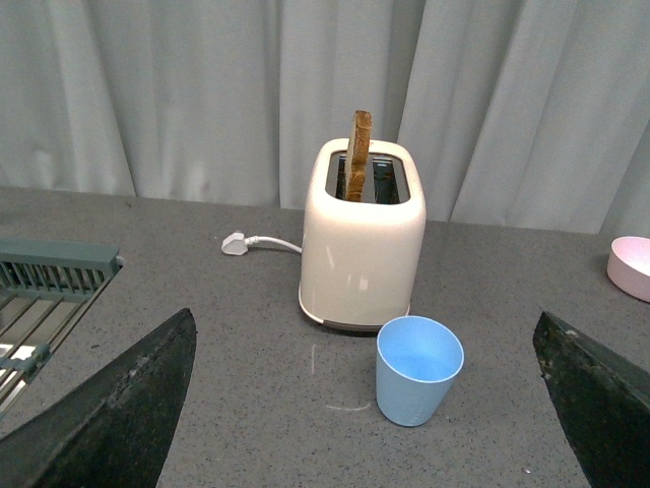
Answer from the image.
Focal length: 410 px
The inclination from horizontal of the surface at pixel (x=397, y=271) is 88°.
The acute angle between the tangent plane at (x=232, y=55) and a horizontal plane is 89°.
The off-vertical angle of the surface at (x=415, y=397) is 7°.
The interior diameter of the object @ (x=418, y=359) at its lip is 75 mm.
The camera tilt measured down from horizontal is 33°.
